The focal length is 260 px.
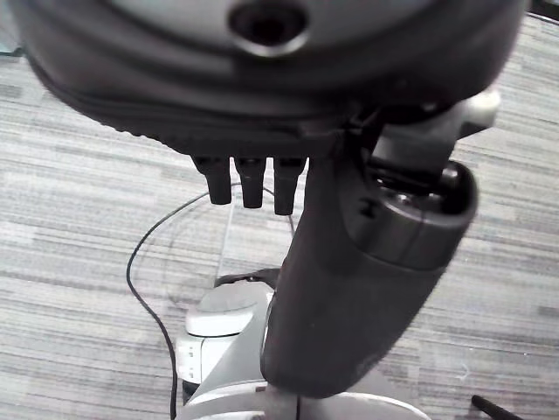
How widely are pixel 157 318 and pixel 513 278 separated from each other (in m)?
0.862

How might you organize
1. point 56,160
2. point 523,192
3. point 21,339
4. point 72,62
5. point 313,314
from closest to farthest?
1. point 72,62
2. point 313,314
3. point 21,339
4. point 56,160
5. point 523,192

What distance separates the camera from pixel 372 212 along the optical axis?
0.066 metres

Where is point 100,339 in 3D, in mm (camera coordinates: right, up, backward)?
(-366, -247, -540)

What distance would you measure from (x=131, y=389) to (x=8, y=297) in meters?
0.323

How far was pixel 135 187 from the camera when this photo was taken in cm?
61.7

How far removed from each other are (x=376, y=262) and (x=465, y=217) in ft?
0.080

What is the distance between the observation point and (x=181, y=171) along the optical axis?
636mm

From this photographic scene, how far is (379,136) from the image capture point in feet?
0.196

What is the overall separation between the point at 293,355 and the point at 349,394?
3.24 inches

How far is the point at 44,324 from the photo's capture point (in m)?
0.535

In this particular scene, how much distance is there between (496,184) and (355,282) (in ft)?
2.823

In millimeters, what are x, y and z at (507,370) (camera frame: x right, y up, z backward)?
(545, -358, -607)

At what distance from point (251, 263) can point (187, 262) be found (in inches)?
5.72

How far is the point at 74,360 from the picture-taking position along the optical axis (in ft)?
1.728

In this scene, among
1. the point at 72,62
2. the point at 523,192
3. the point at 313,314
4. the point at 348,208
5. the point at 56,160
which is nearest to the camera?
the point at 72,62

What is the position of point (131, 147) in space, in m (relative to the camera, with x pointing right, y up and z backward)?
(-0.357, 0.174, -0.638)

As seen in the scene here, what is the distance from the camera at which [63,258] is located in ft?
1.859

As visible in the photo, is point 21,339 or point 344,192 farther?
point 21,339

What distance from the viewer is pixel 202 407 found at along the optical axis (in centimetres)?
16.2

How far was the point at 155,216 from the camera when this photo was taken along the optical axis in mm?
607

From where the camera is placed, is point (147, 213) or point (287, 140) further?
point (147, 213)

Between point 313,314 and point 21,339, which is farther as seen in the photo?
point 21,339
